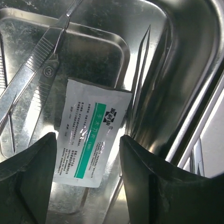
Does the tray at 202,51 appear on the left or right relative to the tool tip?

Right.

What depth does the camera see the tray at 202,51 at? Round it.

4 in.

